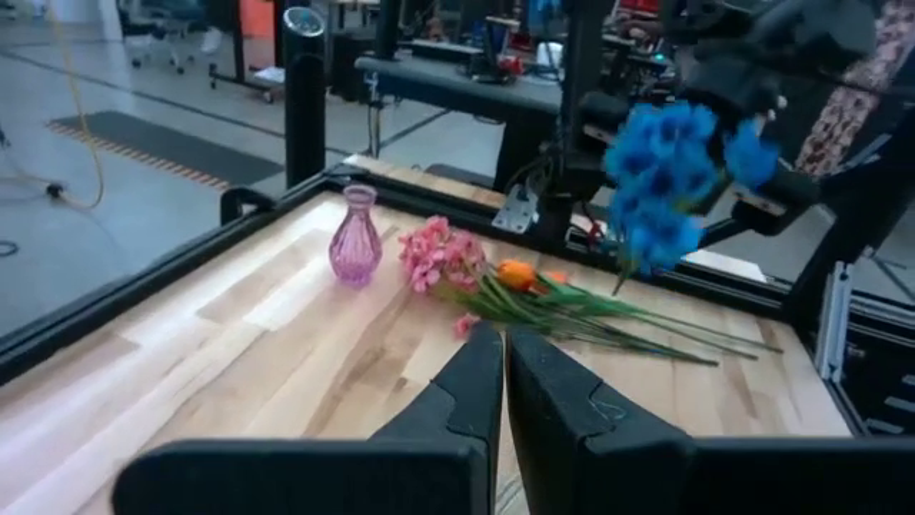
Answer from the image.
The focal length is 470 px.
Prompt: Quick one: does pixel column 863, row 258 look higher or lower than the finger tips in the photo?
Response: higher

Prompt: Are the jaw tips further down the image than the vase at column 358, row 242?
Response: yes

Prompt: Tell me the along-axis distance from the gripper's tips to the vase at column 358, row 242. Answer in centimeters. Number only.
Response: 40.7

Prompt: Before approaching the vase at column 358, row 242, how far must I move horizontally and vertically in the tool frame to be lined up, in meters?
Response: left 0.130 / down 0.104

